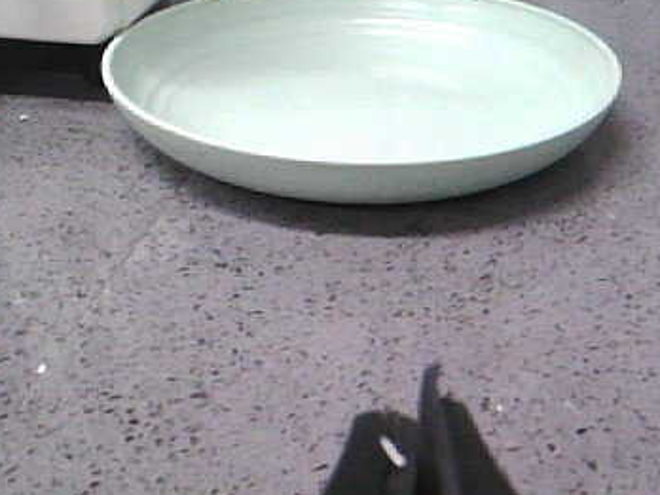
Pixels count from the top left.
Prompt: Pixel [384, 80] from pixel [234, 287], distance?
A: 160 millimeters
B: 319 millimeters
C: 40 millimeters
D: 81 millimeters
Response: A

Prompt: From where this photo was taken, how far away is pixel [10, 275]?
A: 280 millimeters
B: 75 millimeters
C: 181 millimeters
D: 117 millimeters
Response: A

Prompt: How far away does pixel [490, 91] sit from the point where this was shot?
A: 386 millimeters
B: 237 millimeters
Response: A

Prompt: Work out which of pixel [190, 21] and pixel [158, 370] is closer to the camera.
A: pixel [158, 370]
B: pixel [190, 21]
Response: A

